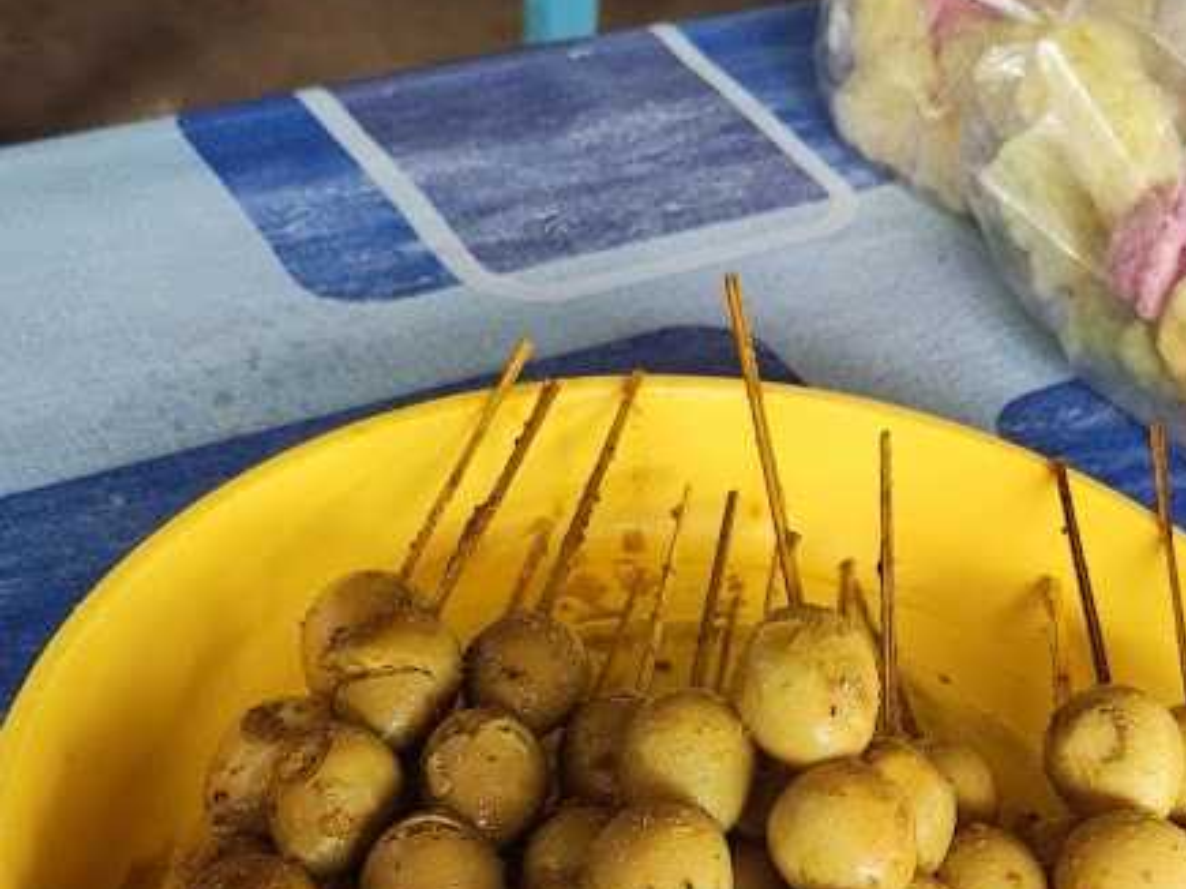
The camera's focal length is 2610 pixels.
**How much is the width of the bamboo skewer near (764, 440)?**
Approx. 0.003 meters.

**Let me know the depth of the bamboo skewer near (764, 440).**
Approx. 0.499 meters.

